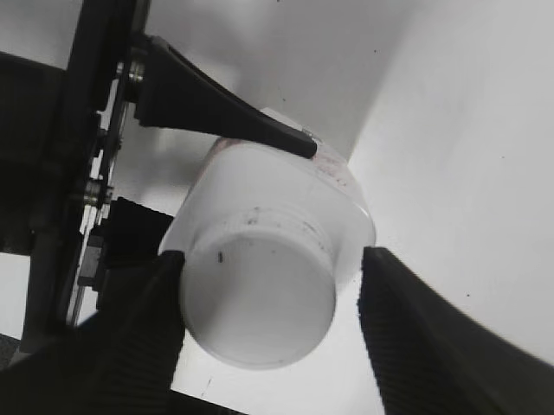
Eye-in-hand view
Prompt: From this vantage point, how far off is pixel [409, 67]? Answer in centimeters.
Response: 19.8 centimeters or so.

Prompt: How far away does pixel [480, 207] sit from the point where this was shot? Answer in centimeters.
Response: I'd estimate 22.3 centimeters.

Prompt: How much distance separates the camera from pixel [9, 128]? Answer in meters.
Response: 0.113 meters or so.

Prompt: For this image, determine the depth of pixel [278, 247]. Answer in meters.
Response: Looks like 0.095 meters.

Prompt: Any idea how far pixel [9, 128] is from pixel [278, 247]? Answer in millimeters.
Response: It's about 79 millimeters.

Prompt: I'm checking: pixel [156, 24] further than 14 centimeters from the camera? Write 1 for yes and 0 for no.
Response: 1

